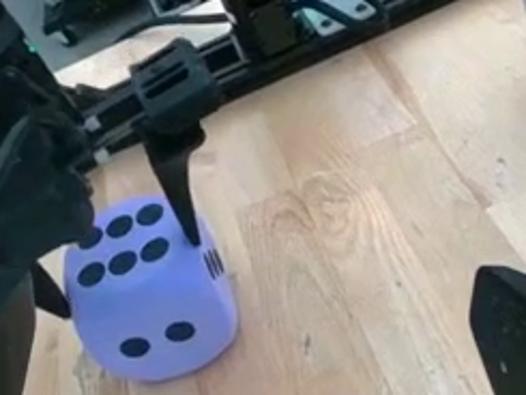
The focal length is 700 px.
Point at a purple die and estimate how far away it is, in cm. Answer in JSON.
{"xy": [151, 297], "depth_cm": 36.7}
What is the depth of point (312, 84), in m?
0.558
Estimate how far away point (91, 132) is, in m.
0.331
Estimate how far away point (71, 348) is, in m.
0.457
